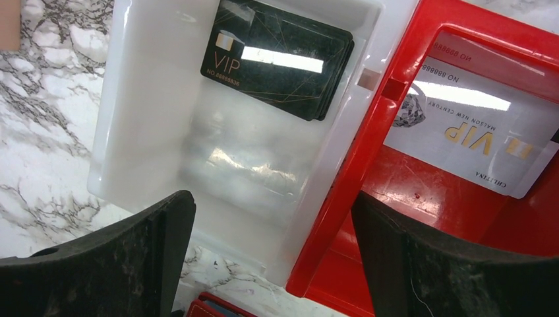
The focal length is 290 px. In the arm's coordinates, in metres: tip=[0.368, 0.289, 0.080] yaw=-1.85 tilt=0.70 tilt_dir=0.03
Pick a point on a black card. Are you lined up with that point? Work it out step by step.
Black card: pixel (276, 56)
Going straight down, the gripper lands at: (295, 168)
Offset right in the picture ≈ -0.010 m
Offset up in the picture ≈ 0.076 m
Picture right, in the arm's axes = (cos(yaw), sin(yaw)) = (cos(-1.85), sin(-1.85)) = (-0.276, -0.961)
Picture up, in the arm's axes = (-sin(yaw), cos(yaw)) = (0.961, -0.276)
Move = offset right · picture right + offset up · picture up = -0.010 · (-0.276, -0.961) + 0.076 · (0.961, -0.276) = (0.076, -0.011) m
New position = tip + move = (0.368, 0.289) + (0.076, -0.011) = (0.444, 0.278) m
Length of the move = √(0.076² + (-0.011)²) = 0.077 m
Lined up (within 0.02 m)? 0.077 ≥ 0.02, so no
